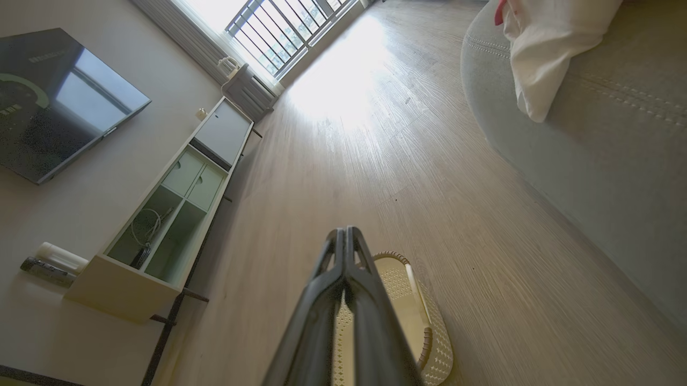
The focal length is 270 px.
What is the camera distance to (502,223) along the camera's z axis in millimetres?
549

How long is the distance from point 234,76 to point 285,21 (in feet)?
3.582

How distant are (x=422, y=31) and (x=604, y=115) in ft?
5.137

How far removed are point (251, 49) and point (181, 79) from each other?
1.109 m

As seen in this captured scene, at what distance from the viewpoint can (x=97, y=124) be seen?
172.3 cm

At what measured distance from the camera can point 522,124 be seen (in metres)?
0.306

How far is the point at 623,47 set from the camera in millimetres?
181

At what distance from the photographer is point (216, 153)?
1.995m

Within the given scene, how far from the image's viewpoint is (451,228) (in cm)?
62.5

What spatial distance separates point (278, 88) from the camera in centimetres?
361.2

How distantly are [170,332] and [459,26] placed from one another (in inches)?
85.06

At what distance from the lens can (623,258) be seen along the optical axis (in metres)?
0.261

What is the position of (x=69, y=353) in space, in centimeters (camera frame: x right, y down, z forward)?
(-118.5, 70.1, 108.1)

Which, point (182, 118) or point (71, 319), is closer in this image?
point (71, 319)

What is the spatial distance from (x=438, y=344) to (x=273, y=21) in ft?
13.326

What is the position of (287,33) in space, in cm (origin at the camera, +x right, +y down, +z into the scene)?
(-73.5, -213.8, 352.7)

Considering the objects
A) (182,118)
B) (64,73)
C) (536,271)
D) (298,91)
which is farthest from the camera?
(298,91)

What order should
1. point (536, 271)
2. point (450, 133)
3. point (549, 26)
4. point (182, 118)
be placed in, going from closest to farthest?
point (549, 26) → point (536, 271) → point (450, 133) → point (182, 118)

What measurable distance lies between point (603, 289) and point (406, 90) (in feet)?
3.361

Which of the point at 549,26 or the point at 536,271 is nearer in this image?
the point at 549,26

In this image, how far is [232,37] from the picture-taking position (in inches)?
135.99

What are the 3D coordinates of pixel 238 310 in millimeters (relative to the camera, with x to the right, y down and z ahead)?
(-425, 484, 1074)

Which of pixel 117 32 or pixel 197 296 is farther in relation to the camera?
pixel 117 32
